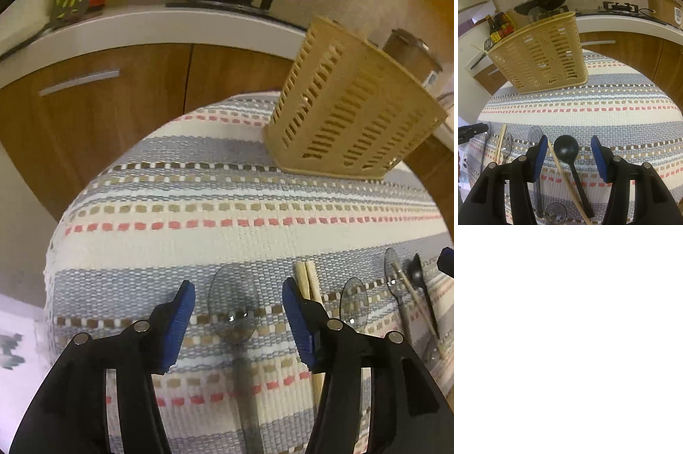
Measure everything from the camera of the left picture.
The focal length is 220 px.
depth at pixel (305, 155) (centimetres)	18.5
depth at the striped cloth @ (240, 238) (centimetres)	16.2
line length pixel (351, 135) to pixel (305, 155) (centimetres)	5.0
pixel (321, 283) or pixel (138, 279) nearer camera	pixel (138, 279)
